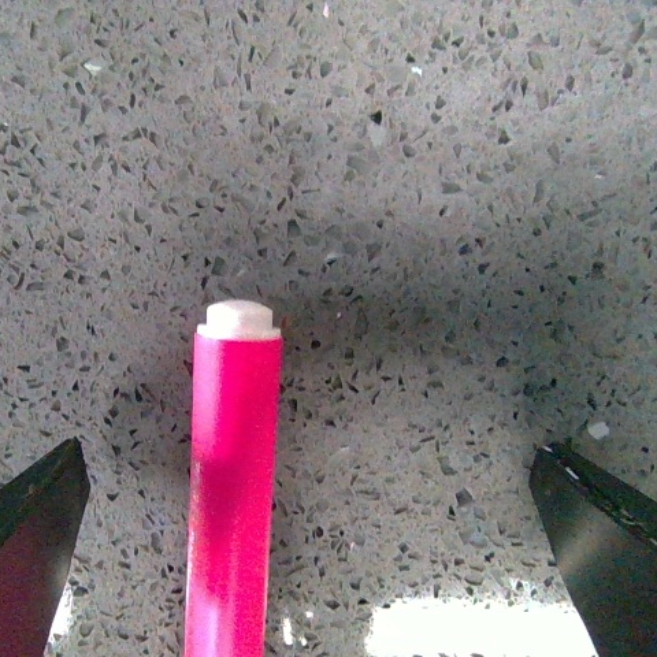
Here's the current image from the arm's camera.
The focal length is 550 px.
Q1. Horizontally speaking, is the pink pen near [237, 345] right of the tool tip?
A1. No

